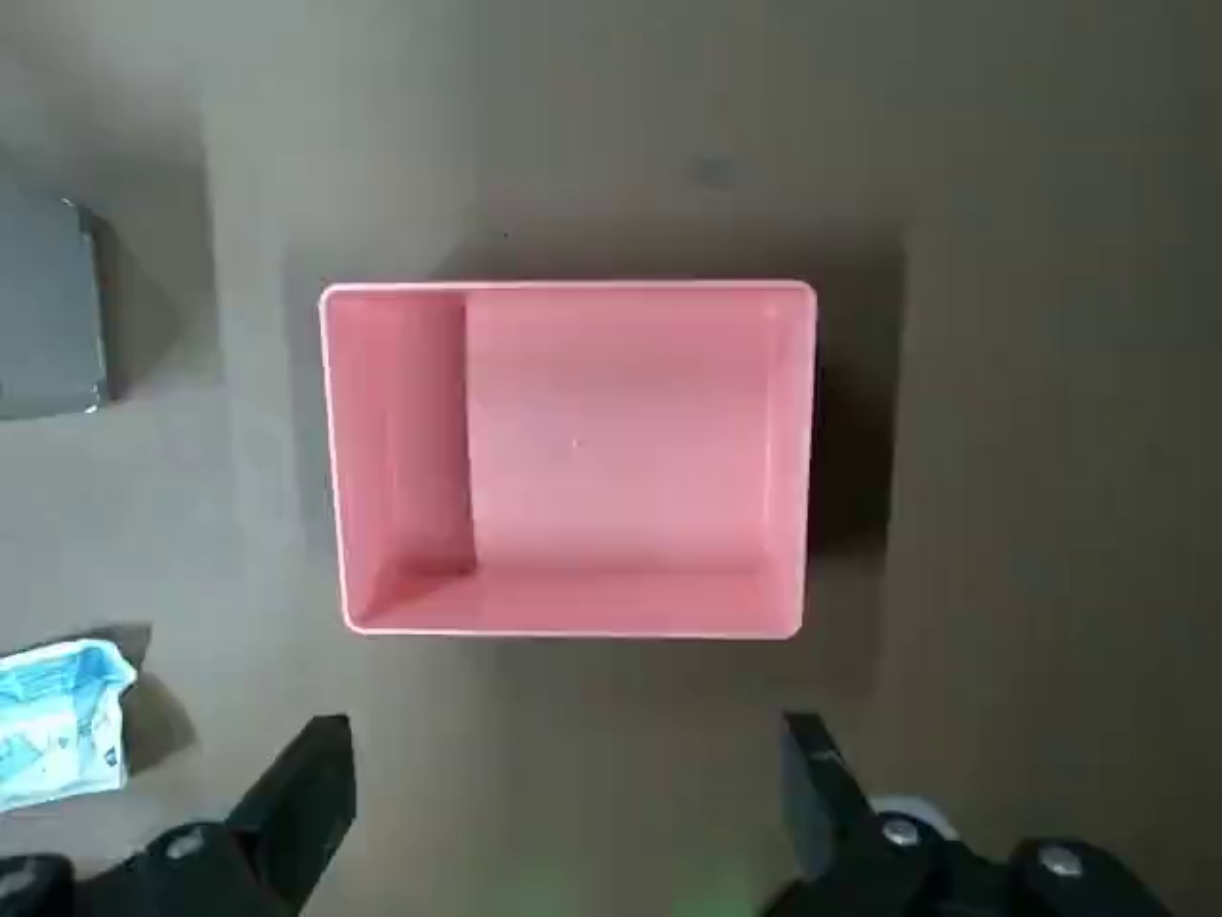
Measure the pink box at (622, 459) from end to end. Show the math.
Real size: about 32.2 cm
Endpoints: (333, 459), (808, 459)
Size in pixels = 808 - 333 = 475 px
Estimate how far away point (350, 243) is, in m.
0.57
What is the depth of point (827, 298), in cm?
56.1
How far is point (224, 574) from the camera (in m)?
0.62
